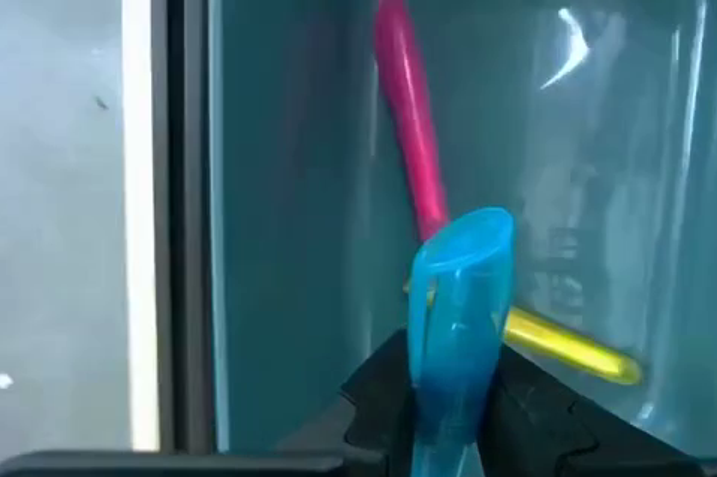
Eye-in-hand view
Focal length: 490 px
If a depth image from this camera shows near things brighter, would the blue marker at (x=460, y=292) appear brighter than the pink marker at (x=394, y=35)?
Answer:
Yes.
If a push sent the yellow marker at (x=533, y=334) sliding away from the pink marker at (x=394, y=35), which direction would it head from the camera's viewpoint, left or right?
Answer:
Right.
Assuming they are the same real size, which would fill less of this camera's frame, the yellow marker at (x=533, y=334) or the blue marker at (x=460, y=292)?
Answer:
The yellow marker.
To hide the yellow marker at (x=533, y=334), which half of the photo should you cover, the right or left?
Answer:
Right.
